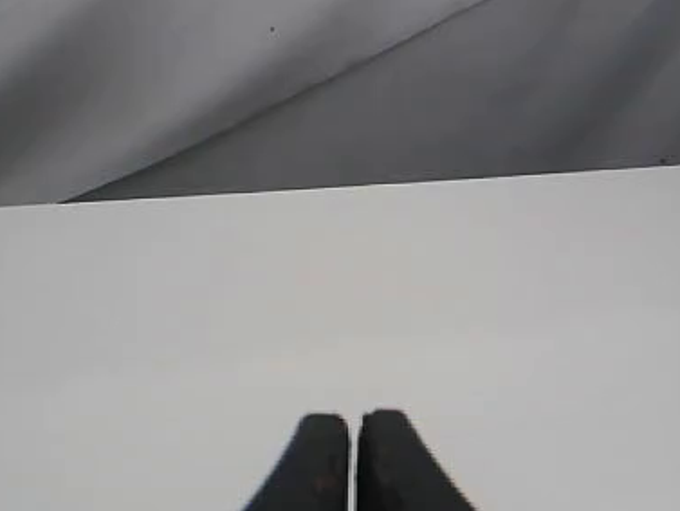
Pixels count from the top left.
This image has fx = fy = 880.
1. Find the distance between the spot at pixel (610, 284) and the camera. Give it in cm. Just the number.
56.8
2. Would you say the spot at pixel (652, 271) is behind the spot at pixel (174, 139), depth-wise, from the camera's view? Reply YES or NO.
NO
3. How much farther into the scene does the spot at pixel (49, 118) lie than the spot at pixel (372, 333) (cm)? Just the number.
33.9
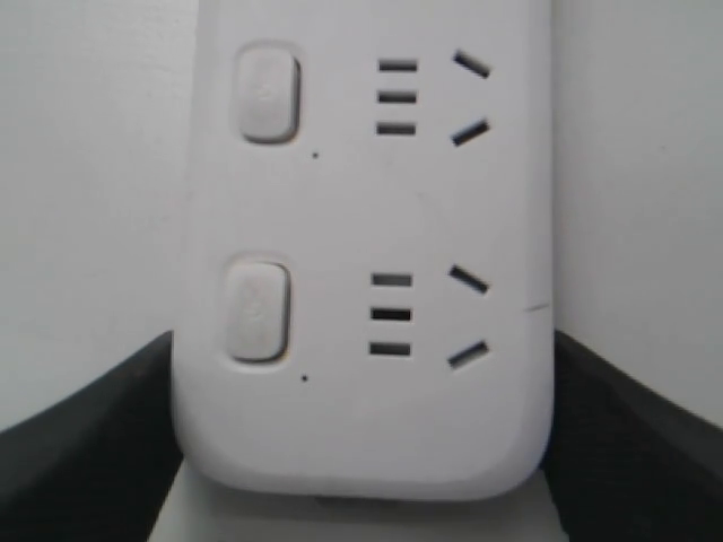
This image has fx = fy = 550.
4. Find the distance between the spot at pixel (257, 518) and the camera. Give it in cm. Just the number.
12.0
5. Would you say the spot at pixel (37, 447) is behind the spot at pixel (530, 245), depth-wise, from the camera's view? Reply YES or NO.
NO
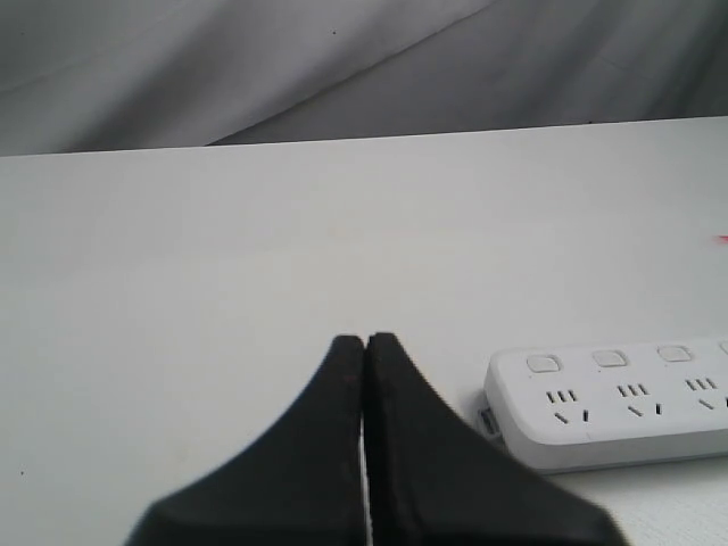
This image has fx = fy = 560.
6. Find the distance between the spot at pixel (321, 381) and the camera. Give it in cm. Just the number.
9.6
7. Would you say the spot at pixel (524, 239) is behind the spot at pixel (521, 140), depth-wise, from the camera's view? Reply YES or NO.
NO
